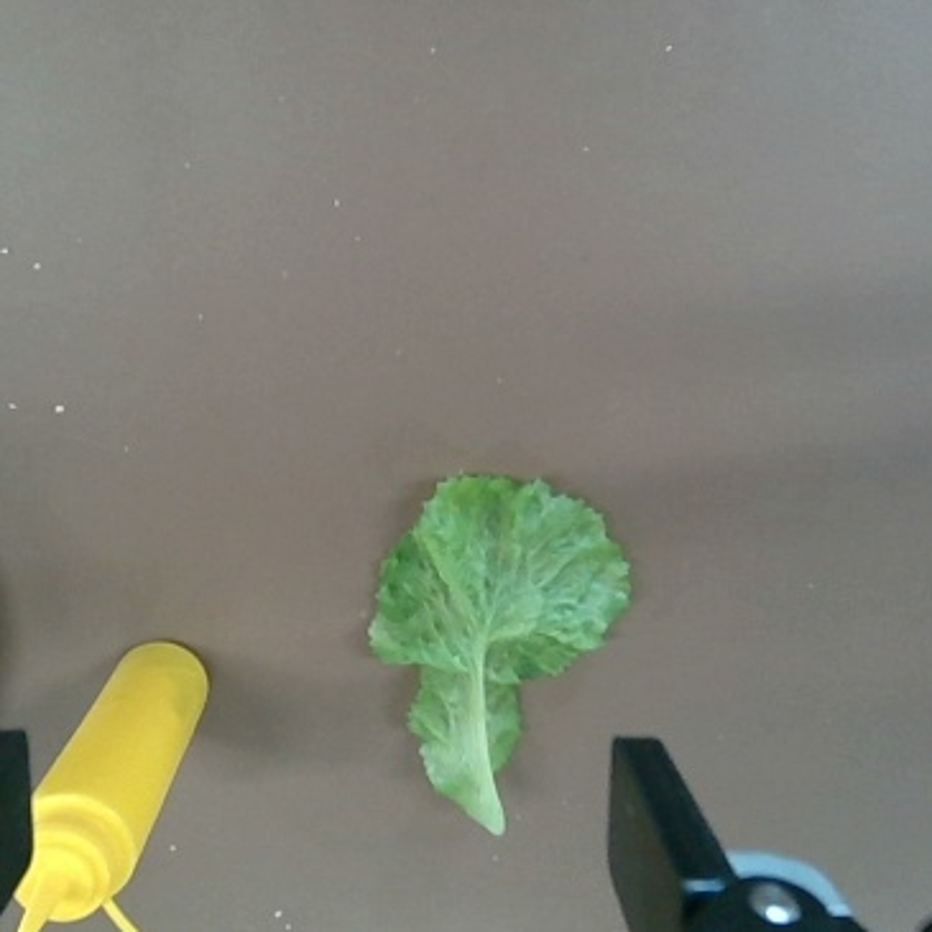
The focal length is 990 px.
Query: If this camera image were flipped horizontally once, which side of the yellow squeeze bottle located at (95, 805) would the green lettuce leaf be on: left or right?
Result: left
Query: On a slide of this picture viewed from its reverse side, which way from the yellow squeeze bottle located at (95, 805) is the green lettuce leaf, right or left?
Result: left
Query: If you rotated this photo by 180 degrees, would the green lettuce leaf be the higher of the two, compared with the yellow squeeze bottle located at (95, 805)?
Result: no
